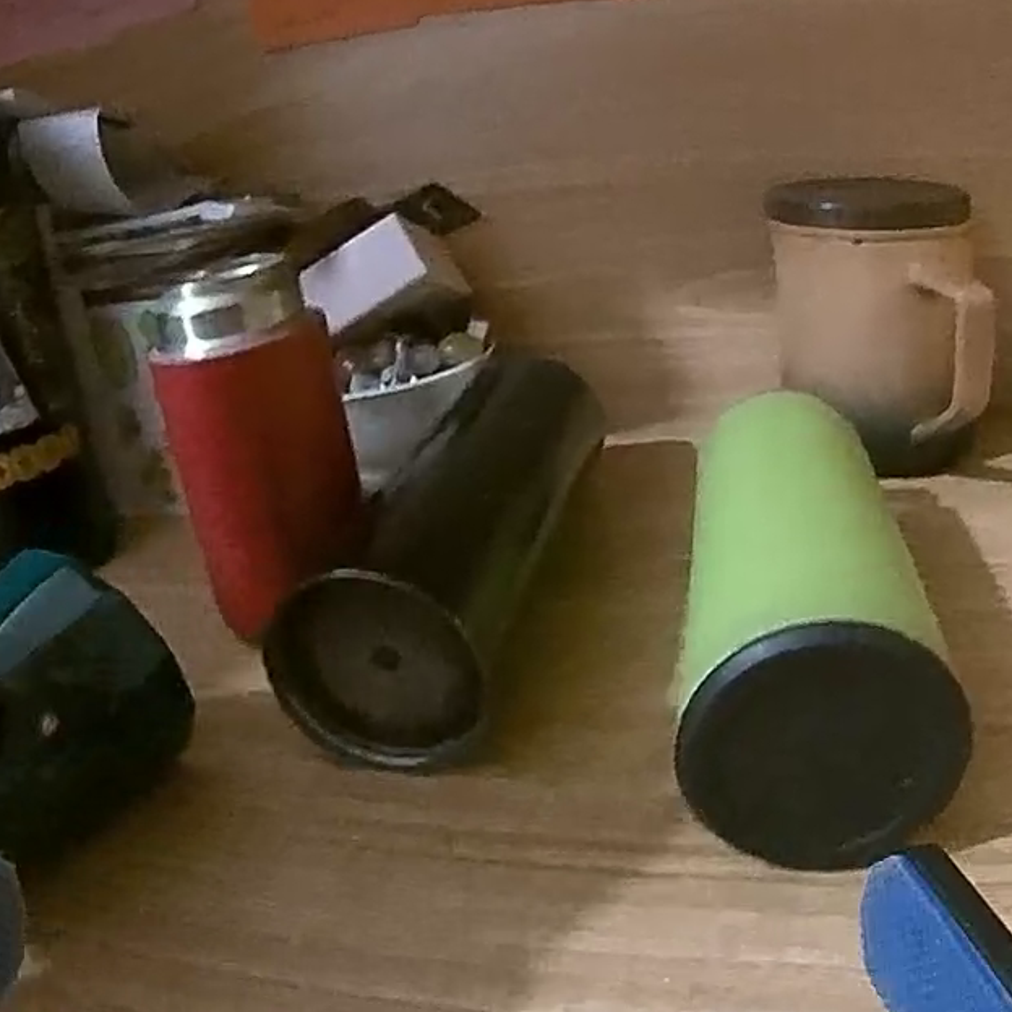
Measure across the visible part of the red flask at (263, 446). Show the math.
Real size ≈ 5.8 cm
Opposite edges: (174, 467), (346, 427)
Size in the image = √((346 − 174)² + (467 − 427)²) = 177 px
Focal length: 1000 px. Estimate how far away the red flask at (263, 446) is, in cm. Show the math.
Distance from the camera = focal length × real size ÷ size in the image = 1000 × 5.8 ÷ 177 = 32.8 cm
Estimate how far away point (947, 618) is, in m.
0.294
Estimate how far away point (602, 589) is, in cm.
35.1
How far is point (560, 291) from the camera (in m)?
0.485
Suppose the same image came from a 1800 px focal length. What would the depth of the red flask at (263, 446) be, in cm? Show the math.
Distance from the camera = focal length × real size ÷ size in the image = 1800 × 5.8 ÷ 177 = 59.0 cm
